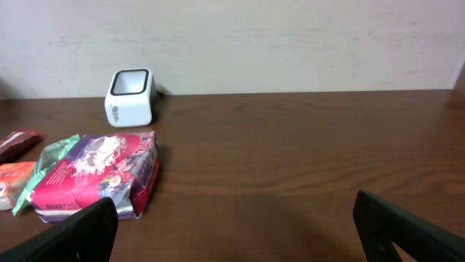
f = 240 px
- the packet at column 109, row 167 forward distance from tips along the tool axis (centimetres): 17.1
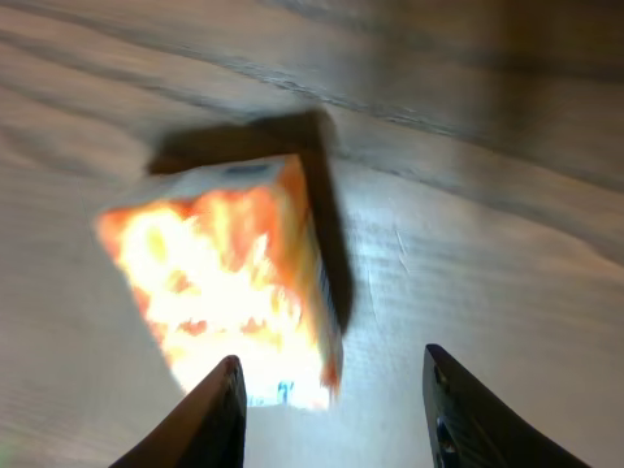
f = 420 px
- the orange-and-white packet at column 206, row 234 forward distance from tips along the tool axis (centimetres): 2.2
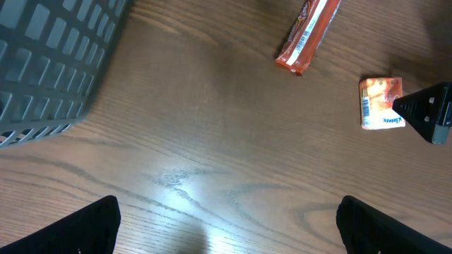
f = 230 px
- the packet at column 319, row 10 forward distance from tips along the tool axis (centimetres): 29.2
